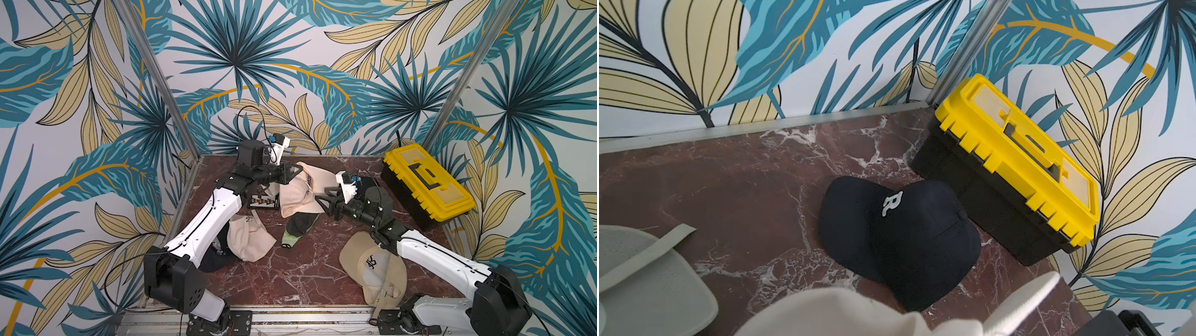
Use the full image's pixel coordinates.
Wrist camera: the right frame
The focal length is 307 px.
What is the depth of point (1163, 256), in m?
0.636
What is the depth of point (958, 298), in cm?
52.3
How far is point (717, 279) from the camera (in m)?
0.345
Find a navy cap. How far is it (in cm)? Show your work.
Position in the image: (904, 235)
Edges: (832, 182), (966, 274)
Size in pixels = √((966 − 832)² + (274 − 182)²) = 163 px
Real size ≈ 24.2 cm
Distance from the camera = focal length × real size ÷ size in pixels = 307 × 24.2 ÷ 163 = 45.6 cm
